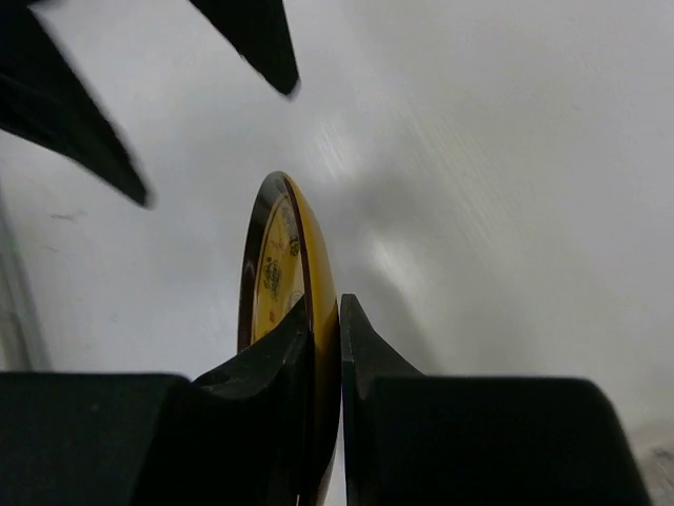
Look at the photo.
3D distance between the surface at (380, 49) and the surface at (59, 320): 16 inches
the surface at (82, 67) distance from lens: 18 inches
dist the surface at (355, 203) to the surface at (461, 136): 4 inches
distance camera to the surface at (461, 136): 14 inches
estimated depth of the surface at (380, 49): 15 inches
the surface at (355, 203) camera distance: 15 inches
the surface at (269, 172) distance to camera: 15 inches
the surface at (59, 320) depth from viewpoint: 16 inches
